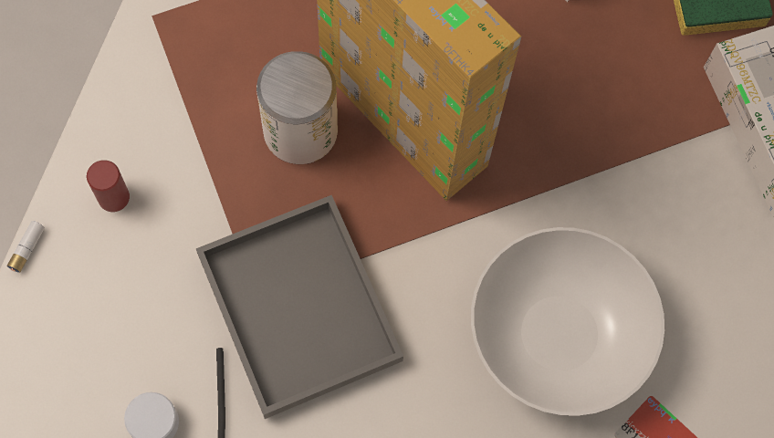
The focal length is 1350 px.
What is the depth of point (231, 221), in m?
1.321
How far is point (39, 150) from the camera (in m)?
2.091
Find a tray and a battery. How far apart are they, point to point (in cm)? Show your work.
Tray: at (298, 306), depth ≈ 129.2 cm
Battery: at (26, 246), depth ≈ 129.6 cm
Offset in the image plane ≈ 26.8 cm
Depth offset = 129.6 − 129.2 = 0.4 cm
Distance = √(offset in the image plane² + depth offset²) = √(26.8² + 0.4²) = 26.8 cm
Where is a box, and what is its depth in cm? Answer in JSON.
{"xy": [424, 78], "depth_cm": 114.6}
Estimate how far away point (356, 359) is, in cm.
127.6
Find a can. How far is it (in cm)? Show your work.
Position in the image: (298, 107)
Edges: (260, 108), (336, 106)
Apparent size = √((336 − 260)² + (108 − 106)²) = 76 px
Actual size ≈ 7.1 cm
Distance from the camera = focal length × actual size ÷ apparent size = 1350 × 7.1 ÷ 76 = 126.1 cm
